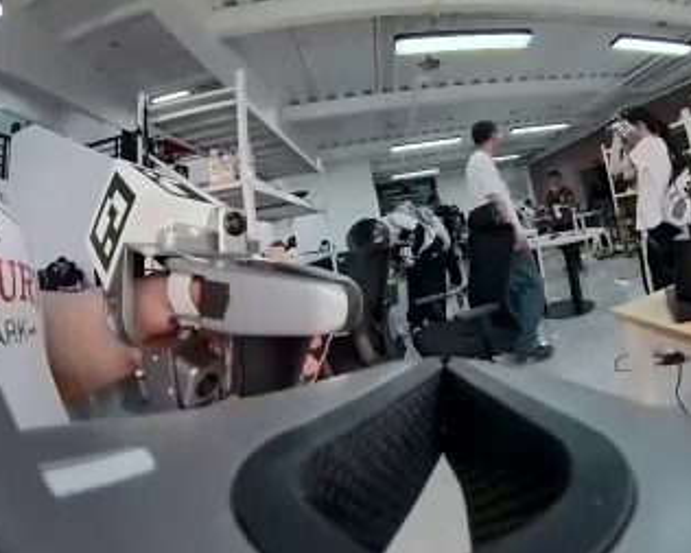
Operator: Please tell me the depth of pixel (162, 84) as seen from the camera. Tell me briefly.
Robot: Measured from the camera, pixel (162, 84) is 3.032 m away.
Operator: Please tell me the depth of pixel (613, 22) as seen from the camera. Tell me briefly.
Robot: Measured from the camera, pixel (613, 22) is 1.971 m away.
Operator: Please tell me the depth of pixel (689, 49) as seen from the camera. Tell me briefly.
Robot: Measured from the camera, pixel (689, 49) is 1.642 m away.
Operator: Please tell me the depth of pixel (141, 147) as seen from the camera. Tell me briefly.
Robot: Measured from the camera, pixel (141, 147) is 1.644 m away.
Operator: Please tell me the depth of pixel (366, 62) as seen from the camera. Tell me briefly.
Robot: Measured from the camera, pixel (366, 62) is 3.018 m away.
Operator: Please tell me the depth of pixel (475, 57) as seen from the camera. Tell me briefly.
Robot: Measured from the camera, pixel (475, 57) is 2.915 m away.
